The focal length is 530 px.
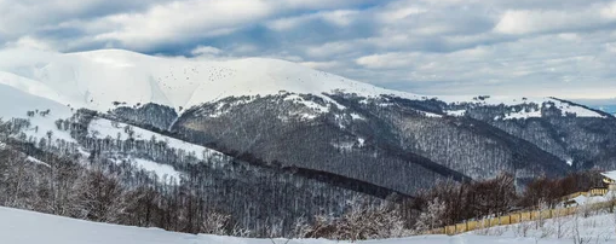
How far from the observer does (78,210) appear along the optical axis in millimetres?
42344

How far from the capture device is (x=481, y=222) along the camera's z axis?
38.5 meters

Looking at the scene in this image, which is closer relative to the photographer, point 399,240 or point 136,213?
point 399,240

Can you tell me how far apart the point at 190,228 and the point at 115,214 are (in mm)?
24181

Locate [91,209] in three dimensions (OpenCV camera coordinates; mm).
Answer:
(-18339, 7434, 45091)

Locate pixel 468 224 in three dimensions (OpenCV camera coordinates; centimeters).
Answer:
(1177, 747, 3855)

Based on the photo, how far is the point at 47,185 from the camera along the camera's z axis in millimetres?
51129

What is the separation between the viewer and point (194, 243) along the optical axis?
14.5 m

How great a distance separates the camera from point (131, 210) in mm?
59677

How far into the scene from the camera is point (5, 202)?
40728 millimetres

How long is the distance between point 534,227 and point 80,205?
3484 centimetres

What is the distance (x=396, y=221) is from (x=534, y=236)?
21.6 metres

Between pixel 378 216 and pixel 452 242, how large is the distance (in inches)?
853

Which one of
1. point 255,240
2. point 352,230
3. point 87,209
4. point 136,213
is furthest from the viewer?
point 136,213

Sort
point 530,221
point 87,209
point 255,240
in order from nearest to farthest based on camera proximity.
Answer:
point 255,240 < point 530,221 < point 87,209

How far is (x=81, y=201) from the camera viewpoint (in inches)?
1735

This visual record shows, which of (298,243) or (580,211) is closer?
(298,243)

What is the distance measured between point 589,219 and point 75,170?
53.2 metres

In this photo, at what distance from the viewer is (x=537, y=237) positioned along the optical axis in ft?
58.5

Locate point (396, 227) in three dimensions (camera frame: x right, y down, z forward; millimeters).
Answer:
(6091, 7297, 36407)

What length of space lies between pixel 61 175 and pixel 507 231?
145ft

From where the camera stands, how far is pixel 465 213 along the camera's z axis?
77254 millimetres
